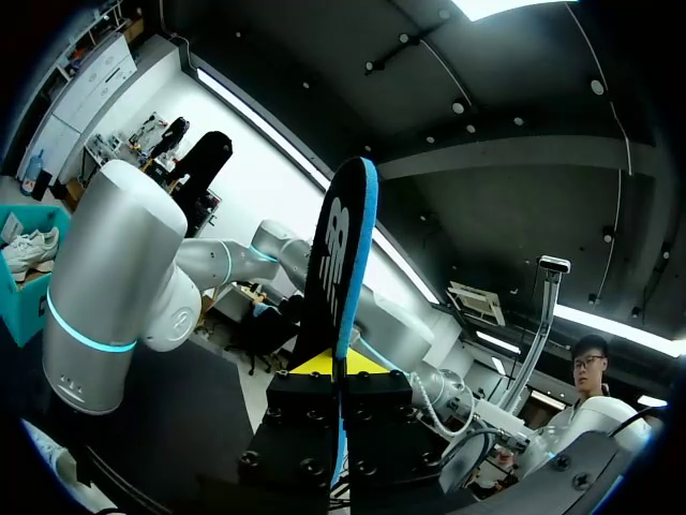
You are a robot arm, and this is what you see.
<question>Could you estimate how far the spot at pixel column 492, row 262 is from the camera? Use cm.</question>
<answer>314.6 cm or so.</answer>
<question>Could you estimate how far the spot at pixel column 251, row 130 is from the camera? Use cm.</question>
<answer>268.3 cm or so.</answer>
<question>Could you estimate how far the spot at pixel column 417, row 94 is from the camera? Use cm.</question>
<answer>175.3 cm or so.</answer>
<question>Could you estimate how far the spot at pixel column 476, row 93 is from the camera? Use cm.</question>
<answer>130.0 cm or so.</answer>
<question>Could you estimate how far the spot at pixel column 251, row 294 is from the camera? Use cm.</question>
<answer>254.9 cm or so.</answer>
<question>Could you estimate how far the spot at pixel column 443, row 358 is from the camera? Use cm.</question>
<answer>470.2 cm or so.</answer>
